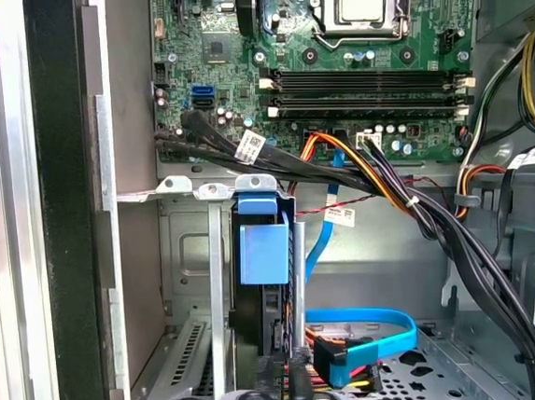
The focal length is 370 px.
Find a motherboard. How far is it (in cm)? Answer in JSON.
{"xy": [375, 70], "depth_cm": 28.1}
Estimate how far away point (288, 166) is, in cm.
22.9
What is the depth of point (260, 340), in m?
0.170
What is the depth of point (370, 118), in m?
0.282
